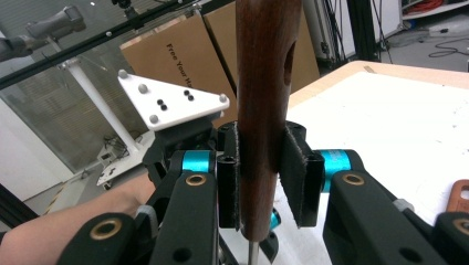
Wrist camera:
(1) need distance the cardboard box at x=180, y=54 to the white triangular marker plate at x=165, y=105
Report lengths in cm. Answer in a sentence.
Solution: Measured point to point, the cardboard box at x=180, y=54 and the white triangular marker plate at x=165, y=105 are 180.1 centimetres apart.
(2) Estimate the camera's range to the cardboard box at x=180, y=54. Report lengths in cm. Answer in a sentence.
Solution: The camera sees the cardboard box at x=180, y=54 at a depth of 183.9 centimetres.
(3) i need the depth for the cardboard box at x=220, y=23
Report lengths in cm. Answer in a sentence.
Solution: The photo places the cardboard box at x=220, y=23 at a depth of 182.7 centimetres.
